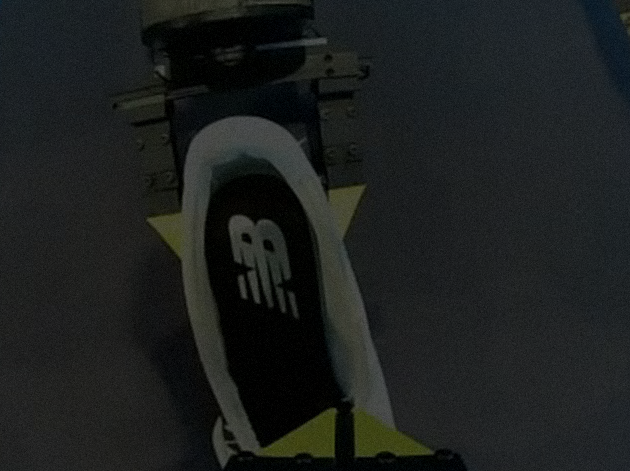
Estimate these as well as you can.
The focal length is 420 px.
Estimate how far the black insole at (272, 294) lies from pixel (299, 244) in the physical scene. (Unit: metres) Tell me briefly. approx 0.031 m
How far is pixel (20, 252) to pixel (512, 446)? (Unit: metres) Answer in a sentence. The distance is about 0.390 m.
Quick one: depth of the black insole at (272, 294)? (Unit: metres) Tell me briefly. Depth: 0.225 m.
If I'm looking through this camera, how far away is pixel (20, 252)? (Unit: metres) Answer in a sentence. I'd say 0.247 m.
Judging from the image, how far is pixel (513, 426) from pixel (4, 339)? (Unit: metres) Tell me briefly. approx 0.384 m
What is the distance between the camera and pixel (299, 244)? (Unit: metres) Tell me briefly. About 0.225 m from the camera.
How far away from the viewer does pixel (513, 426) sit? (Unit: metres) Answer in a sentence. Pixel (513, 426) sits about 0.265 m away.
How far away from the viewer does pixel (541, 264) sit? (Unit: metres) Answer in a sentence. The camera is 0.282 m from pixel (541, 264).
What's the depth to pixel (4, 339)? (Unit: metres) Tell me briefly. 0.238 m from the camera.
